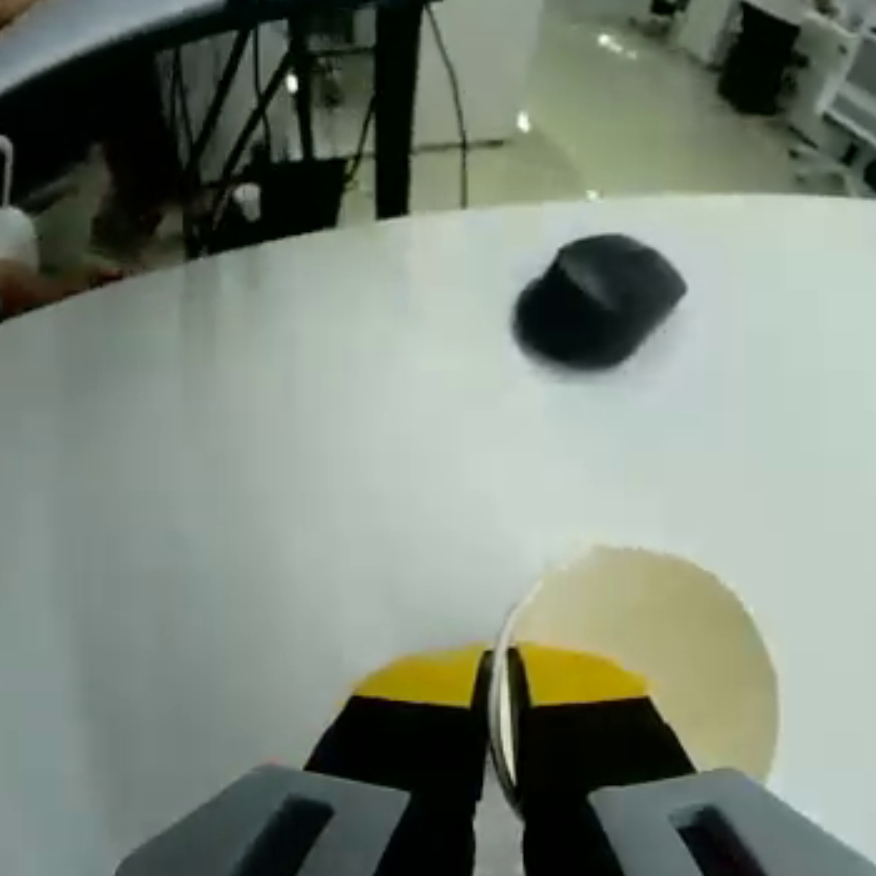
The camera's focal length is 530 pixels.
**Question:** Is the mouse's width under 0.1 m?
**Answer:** Yes.

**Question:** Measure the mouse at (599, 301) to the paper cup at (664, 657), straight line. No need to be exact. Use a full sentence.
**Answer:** The actual distance between the mouse and the paper cup is close to 0.16 m.

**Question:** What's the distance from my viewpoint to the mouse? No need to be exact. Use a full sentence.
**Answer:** Looking through the camera, the mouse is about 0.23 m away.

